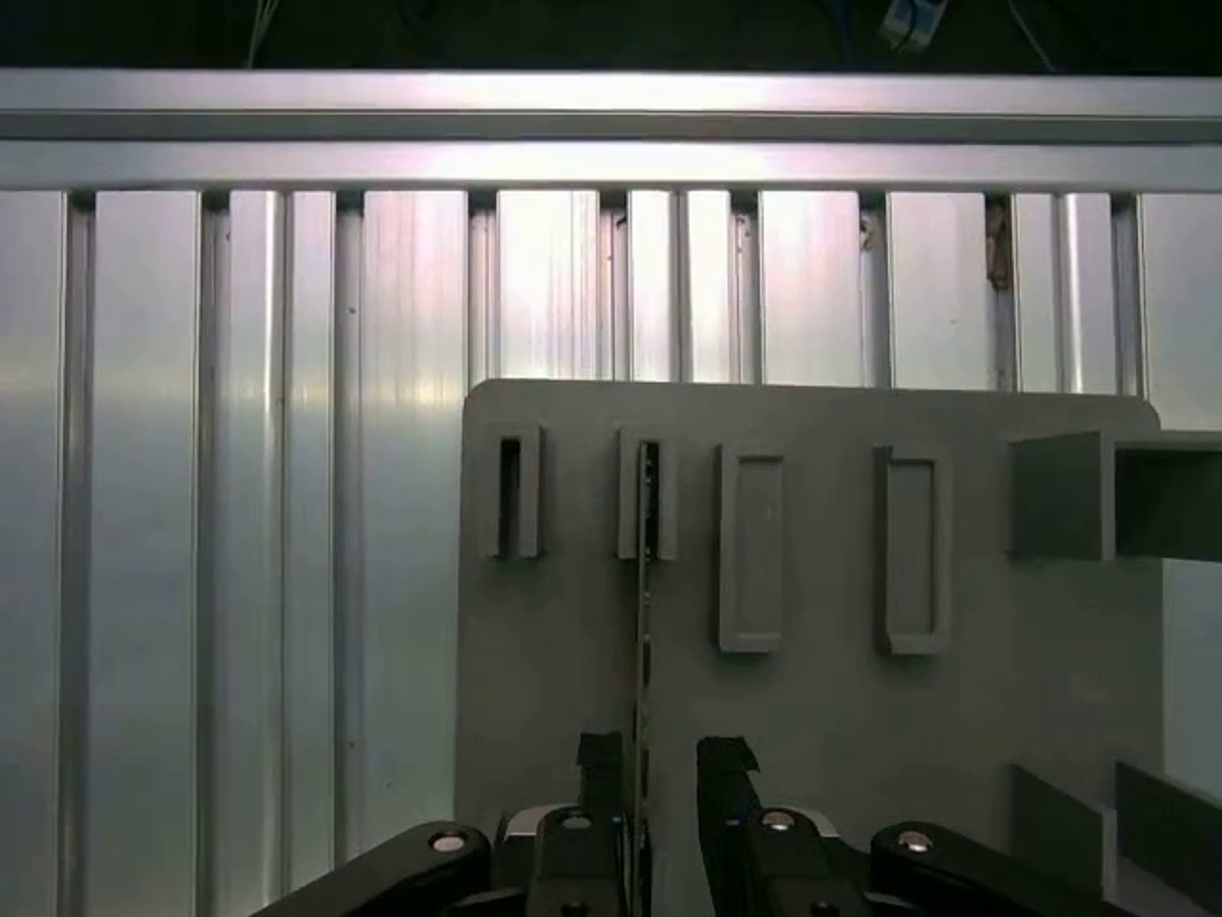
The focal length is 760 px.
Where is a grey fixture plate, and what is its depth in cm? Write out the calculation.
Position in the image: (1041, 669)
Opposite edges: (459, 644), (1159, 658)
Span in the image = sqrt((1159 - 459)^2 + (658 - 644)^2) = 700 px
True span ≈ 20.6 cm
Depth = focal length * true span / span in the image = 760 * 20.6 / 700 = 22.4 cm
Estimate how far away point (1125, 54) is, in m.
1.076
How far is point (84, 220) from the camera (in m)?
0.227
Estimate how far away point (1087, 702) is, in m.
0.219
